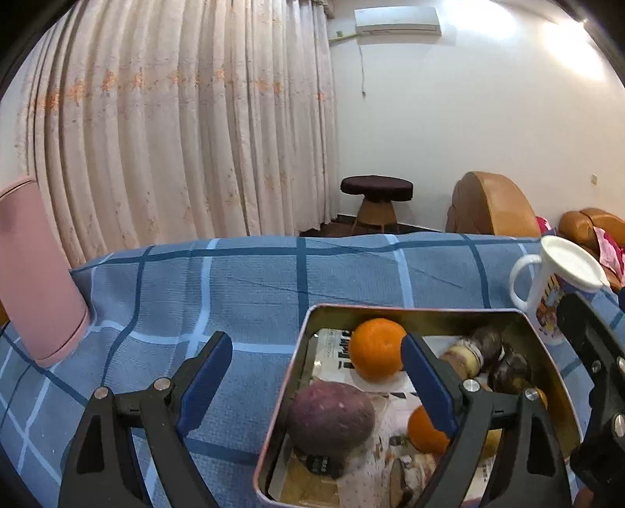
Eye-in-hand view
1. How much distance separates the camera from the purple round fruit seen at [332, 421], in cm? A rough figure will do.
The z-distance from the camera to the purple round fruit seen at [332, 421] is 11 cm.
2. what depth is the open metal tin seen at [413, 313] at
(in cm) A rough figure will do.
The depth of the open metal tin seen at [413, 313] is 18 cm.
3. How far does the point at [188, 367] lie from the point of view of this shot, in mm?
In this image, the depth of the point at [188, 367] is roughly 76 mm.
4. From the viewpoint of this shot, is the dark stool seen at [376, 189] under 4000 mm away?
yes
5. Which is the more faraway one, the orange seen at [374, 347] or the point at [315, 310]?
Of the pair the orange seen at [374, 347] and the point at [315, 310], the one farther out is the point at [315, 310].
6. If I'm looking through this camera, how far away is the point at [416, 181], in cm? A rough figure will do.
Along the camera's viewing axis, the point at [416, 181] is 212 cm out.
